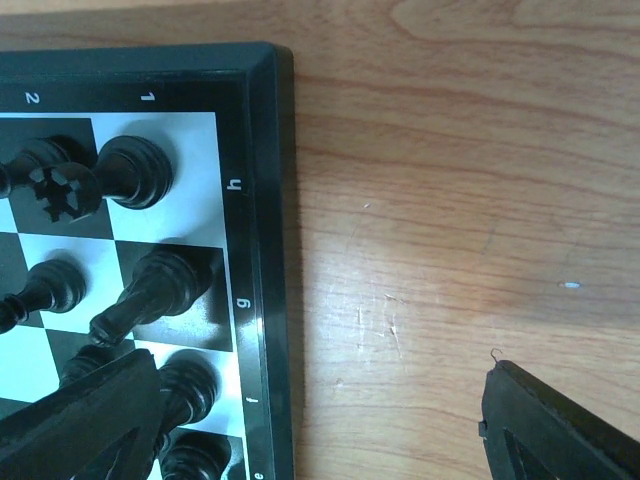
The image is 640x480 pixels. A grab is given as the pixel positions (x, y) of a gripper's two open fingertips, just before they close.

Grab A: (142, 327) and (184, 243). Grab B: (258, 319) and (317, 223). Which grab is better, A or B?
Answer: A

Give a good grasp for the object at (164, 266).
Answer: [[111, 258], [210, 314]]

